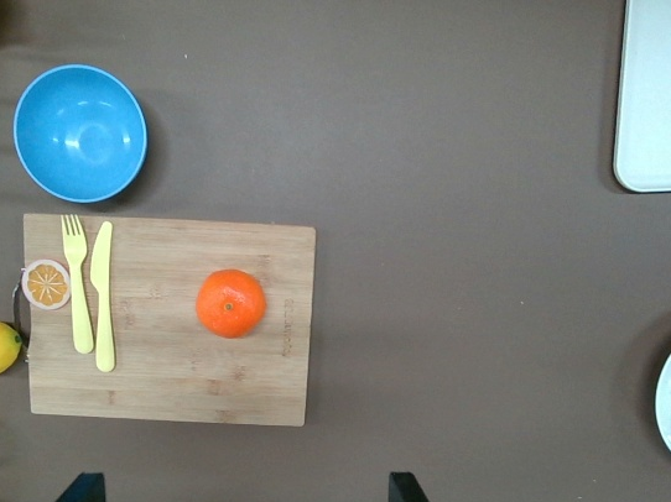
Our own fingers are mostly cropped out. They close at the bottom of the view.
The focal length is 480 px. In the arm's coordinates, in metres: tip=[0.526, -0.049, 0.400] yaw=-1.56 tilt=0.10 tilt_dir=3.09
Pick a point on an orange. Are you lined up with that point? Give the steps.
Orange: pixel (232, 302)
Where the gripper would land: (272, 290)
Error right in the image ≈ -0.040 m
Error up in the image ≈ -0.003 m
Image right, in the arm's axes = (cos(yaw), sin(yaw)) = (cos(-1.56), sin(-1.56)) = (0.011, -1.000)
Image up, in the arm's axes = (-sin(yaw), cos(yaw)) = (1.000, 0.011)
Move = error right × image right + error up × image up = -0.040 × (0.011, -1.000) + (-0.003) × (1.000, 0.011) = (-0.003, 0.040) m
Goal = tip + move = (0.526, -0.049) + (-0.003, 0.040) = (0.523, -0.009) m
Distance to move = √((-0.003)² + 0.040²) = 0.040 m
Lined up (within 0.02 m)? 0.040 ≥ 0.02, so no
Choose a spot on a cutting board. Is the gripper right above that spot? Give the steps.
Cutting board: pixel (180, 371)
Where the gripper would land: (272, 290)
Error right in the image ≈ -0.110 m
Error up in the image ≈ -0.095 m
Image right, in the arm's axes = (cos(yaw), sin(yaw)) = (cos(-1.56), sin(-1.56)) = (0.011, -1.000)
Image up, in the arm's axes = (-sin(yaw), cos(yaw)) = (1.000, 0.011)
Move = error right × image right + error up × image up = -0.110 × (0.011, -1.000) + (-0.095) × (1.000, 0.011) = (-0.096, 0.109) m
Goal = tip + move = (0.526, -0.049) + (-0.096, 0.109) = (0.430, 0.060) m
Distance to move = √((-0.096)² + 0.109²) = 0.145 m
Lined up (within 0.02 m)? 0.145 ≥ 0.02, so no
